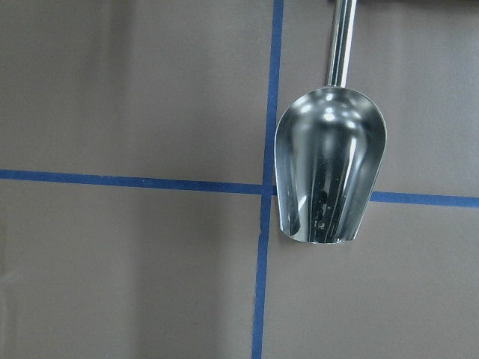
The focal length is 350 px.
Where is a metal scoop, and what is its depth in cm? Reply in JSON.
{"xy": [329, 176], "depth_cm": 31.8}
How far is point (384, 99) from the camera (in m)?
0.343
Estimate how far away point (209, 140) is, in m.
0.351
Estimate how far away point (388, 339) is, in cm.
33.8
